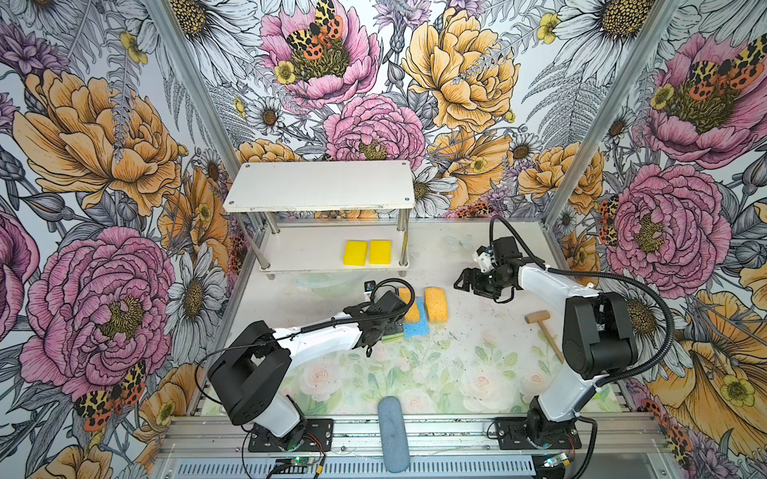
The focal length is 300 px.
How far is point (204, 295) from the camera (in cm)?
91.3
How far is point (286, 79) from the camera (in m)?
0.878
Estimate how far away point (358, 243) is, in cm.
106.0
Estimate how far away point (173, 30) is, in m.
0.757
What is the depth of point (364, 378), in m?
0.842
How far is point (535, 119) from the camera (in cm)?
96.9
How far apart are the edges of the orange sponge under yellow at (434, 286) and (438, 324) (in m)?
0.126
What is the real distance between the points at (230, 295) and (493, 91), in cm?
109.3
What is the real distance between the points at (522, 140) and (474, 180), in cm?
20.8
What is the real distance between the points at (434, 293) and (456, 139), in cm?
52.1
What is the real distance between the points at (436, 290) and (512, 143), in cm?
56.2
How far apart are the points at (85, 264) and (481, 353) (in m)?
0.934
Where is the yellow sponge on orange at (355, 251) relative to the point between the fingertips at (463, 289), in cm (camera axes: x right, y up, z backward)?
-35.3, 11.9, -8.6
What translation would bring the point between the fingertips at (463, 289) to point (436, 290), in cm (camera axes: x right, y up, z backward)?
-8.0, -1.1, -4.1
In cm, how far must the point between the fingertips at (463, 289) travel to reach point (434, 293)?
9.8
